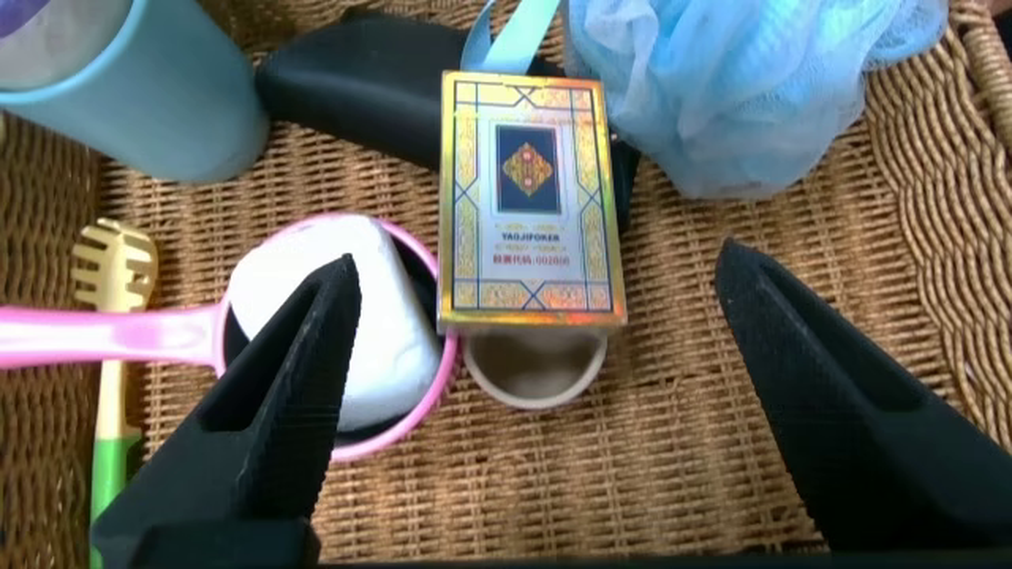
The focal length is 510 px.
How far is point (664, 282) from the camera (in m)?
0.237
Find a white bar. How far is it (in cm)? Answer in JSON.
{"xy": [388, 316], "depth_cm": 18.1}
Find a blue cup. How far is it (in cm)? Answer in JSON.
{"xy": [128, 79], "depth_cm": 17.6}
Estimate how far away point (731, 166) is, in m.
0.201
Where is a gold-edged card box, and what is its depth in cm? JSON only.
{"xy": [530, 199], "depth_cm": 17.1}
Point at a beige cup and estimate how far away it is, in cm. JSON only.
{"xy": [538, 372], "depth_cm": 20.2}
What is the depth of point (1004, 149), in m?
0.185
